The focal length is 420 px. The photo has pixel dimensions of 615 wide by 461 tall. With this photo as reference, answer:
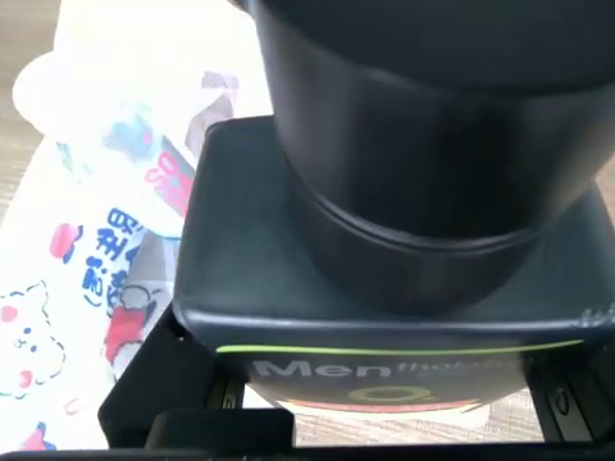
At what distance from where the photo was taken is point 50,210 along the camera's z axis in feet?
1.070

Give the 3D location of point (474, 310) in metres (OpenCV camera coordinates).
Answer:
(0.027, 0.013, 0.067)

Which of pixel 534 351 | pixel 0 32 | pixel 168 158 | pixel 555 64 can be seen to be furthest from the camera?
pixel 0 32

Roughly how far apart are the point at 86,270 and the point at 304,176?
327mm

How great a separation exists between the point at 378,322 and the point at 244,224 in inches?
1.12

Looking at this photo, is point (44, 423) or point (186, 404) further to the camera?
point (44, 423)

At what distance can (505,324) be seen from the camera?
65mm

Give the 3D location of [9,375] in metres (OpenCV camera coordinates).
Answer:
(-0.190, 0.093, 0.282)

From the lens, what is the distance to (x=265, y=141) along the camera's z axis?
0.269 ft

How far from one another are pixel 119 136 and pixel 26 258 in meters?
0.142

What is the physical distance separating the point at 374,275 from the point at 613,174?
0.381m

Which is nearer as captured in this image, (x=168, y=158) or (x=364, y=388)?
(x=364, y=388)

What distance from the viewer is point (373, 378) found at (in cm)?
9.0

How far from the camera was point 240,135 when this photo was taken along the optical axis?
0.274ft

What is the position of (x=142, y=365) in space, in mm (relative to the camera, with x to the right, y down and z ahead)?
(-31, 26, 83)

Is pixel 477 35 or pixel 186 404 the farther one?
pixel 186 404

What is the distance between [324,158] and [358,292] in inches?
1.05

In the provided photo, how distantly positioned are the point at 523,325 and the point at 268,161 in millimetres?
53

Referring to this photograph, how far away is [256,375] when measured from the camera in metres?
0.092

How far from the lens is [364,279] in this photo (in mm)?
62

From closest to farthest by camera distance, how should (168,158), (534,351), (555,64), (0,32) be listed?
(555,64), (534,351), (168,158), (0,32)

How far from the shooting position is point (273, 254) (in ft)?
0.237

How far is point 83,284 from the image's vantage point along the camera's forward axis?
328 mm
